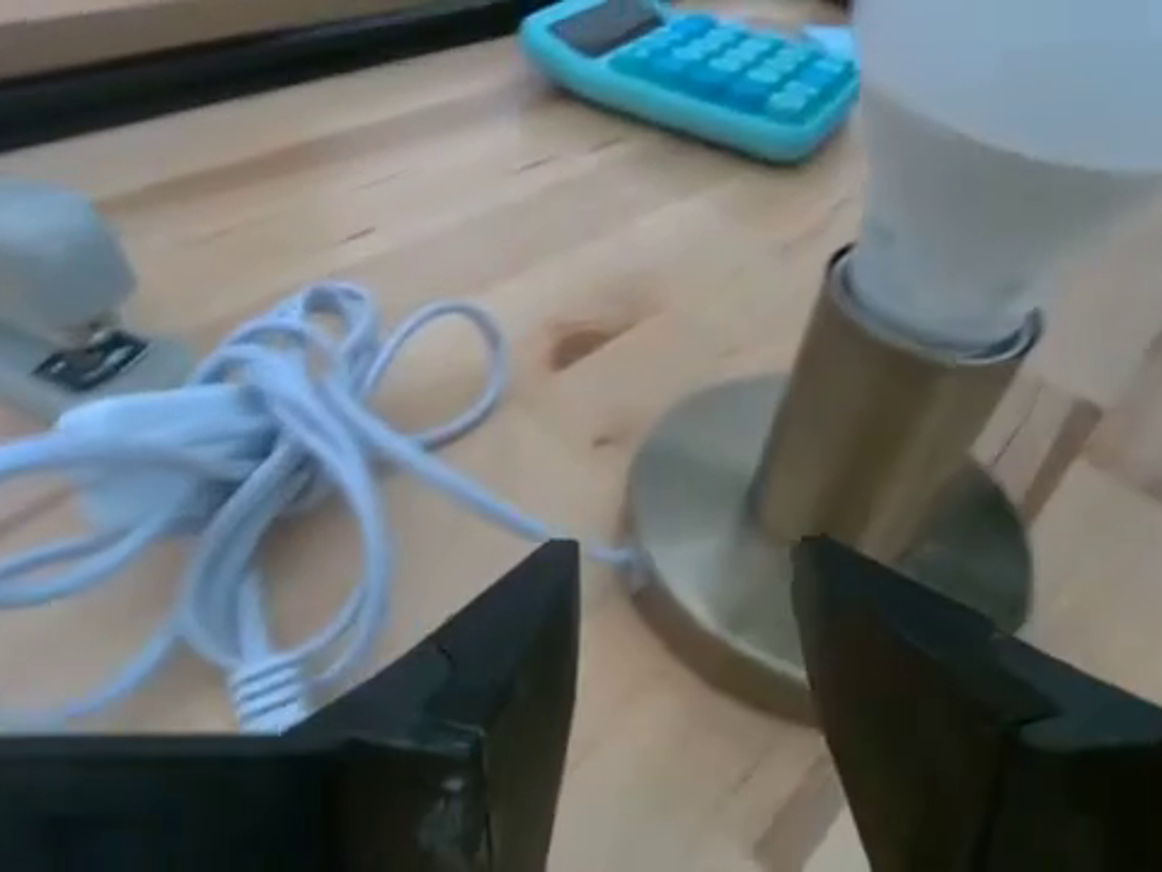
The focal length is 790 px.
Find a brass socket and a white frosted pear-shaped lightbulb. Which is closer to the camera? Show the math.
Brass socket: pixel (889, 400), depth ≈ 13.8 cm
White frosted pear-shaped lightbulb: pixel (1047, 105), depth ≈ 9.1 cm
Compare the depths: 9.1 < 13.8
Closer to the camera: white frosted pear-shaped lightbulb
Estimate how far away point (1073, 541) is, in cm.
21.0
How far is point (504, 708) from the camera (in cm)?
6.5
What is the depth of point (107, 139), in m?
0.308
